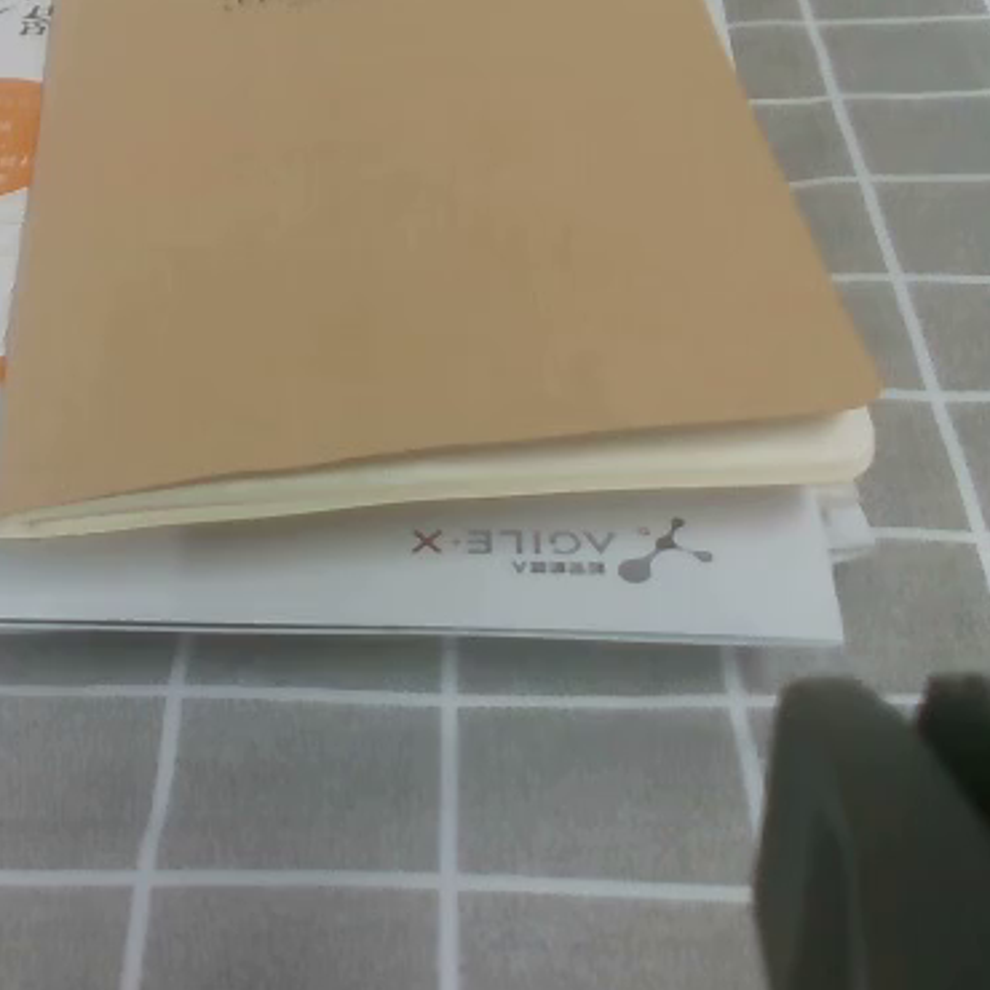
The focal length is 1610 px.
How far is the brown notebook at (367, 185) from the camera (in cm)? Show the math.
Actual size ≈ 14.0 cm
Opposite edges: (29, 207), (771, 159)
Size in the image = sqrt((771 - 29)^2 + (207 - 159)^2) = 744 px
Distance from the camera = focal length * actual size / size in the image = 1610 * 14.0 / 744 = 30.3 cm
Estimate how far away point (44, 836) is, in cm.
26.3
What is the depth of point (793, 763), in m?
0.108
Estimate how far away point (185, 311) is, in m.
0.286
